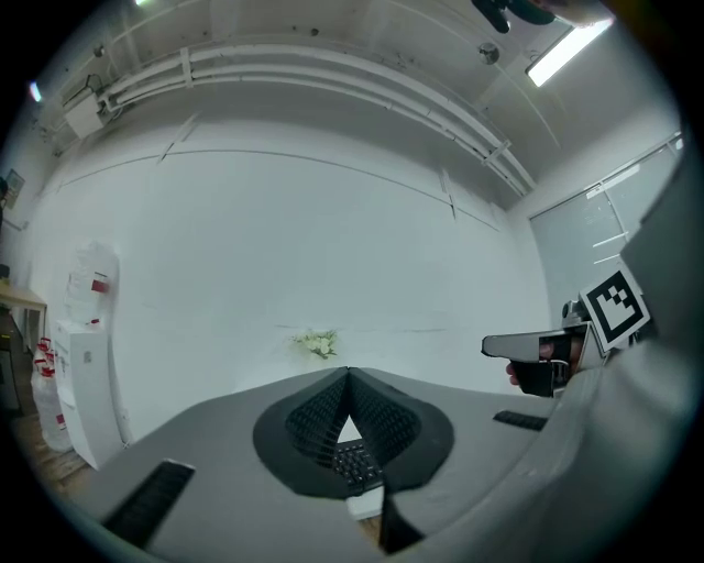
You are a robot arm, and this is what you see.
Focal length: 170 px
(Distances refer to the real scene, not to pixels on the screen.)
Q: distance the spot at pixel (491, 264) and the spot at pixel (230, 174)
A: The estimated distance from the spot at pixel (230, 174) to the spot at pixel (491, 264) is 2309 mm.
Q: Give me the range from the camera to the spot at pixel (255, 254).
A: The range from the camera to the spot at pixel (255, 254) is 775 mm.
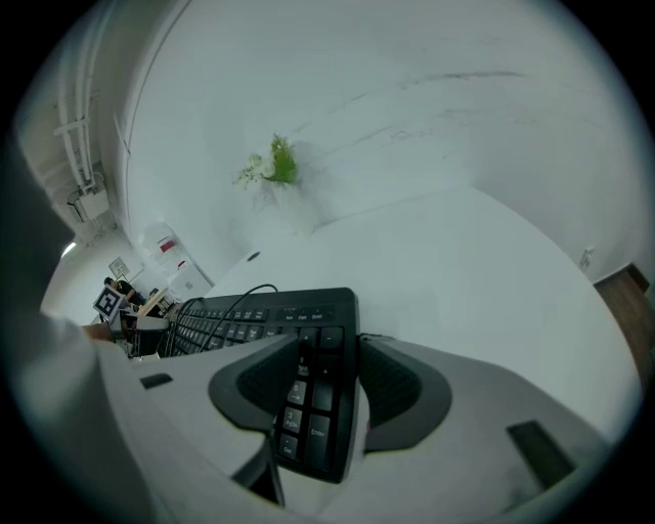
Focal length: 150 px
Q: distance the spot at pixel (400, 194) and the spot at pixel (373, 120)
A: The estimated distance from the spot at pixel (373, 120) to the spot at pixel (400, 194) is 223 mm.
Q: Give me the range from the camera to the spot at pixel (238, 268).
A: The range from the camera to the spot at pixel (238, 268) is 577 mm.
